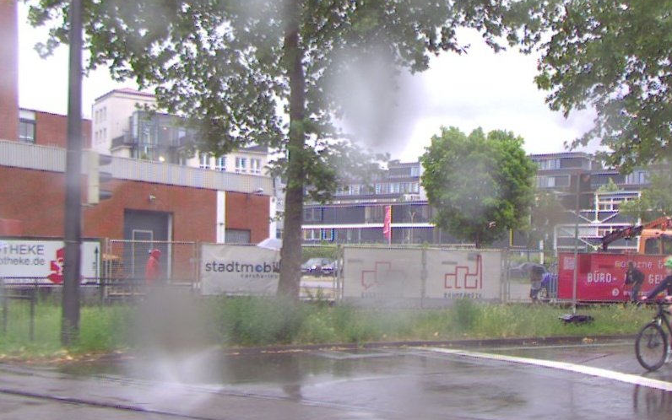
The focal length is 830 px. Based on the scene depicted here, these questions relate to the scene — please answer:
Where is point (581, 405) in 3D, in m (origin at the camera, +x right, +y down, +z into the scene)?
(2.64, 2.01, 8.75)

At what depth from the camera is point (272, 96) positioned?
23954 millimetres

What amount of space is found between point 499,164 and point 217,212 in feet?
58.0

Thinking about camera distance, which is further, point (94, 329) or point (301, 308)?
point (301, 308)

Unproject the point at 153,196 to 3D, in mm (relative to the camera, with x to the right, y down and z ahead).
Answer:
(-7275, -459, 33421)

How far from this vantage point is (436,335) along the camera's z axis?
1601cm

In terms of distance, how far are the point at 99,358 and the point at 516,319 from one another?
9.06 m

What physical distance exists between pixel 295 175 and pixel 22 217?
15.7m

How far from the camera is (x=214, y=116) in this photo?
2270 cm

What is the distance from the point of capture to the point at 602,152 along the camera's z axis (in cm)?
2513

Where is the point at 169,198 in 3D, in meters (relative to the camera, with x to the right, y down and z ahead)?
(-6.77, -0.43, 34.13)

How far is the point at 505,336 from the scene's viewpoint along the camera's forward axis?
661 inches

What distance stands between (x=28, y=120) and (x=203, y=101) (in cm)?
5060

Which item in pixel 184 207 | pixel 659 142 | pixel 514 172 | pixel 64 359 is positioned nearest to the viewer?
pixel 64 359

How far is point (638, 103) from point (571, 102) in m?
1.81

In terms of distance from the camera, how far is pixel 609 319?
62.9 ft

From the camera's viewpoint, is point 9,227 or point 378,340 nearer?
point 378,340

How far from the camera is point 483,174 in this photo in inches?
1892

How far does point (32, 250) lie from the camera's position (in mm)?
23332

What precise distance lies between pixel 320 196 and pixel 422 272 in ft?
26.2

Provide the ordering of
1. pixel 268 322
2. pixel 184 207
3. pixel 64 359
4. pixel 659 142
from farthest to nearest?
pixel 184 207
pixel 659 142
pixel 268 322
pixel 64 359

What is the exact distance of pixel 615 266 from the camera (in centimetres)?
2633

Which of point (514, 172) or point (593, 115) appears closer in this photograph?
point (593, 115)
